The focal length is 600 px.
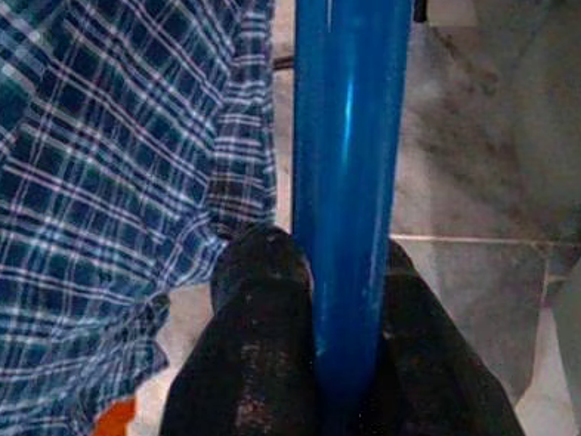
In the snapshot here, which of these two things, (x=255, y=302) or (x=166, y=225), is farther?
(x=166, y=225)

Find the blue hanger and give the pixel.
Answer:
(354, 142)

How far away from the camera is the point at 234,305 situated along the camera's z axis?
0.07 meters

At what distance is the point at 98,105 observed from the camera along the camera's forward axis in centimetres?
22.9

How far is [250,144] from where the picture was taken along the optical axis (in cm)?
37.9

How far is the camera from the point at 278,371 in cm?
6.1

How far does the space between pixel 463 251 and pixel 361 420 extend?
2.397ft

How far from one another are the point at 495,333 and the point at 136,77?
617 millimetres

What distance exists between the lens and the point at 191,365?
0.06 metres

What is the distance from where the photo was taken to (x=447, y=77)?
0.81m

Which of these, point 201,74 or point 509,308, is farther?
point 509,308

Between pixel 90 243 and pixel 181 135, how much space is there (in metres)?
0.07

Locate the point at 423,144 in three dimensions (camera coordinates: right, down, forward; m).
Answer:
(0.172, -0.096, 0.797)

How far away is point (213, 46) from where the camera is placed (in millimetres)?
282

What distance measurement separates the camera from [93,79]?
0.738 ft

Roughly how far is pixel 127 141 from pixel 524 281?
2.033 ft

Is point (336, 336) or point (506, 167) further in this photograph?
point (506, 167)

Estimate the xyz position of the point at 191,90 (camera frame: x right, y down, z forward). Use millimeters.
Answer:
(-46, -59, 279)
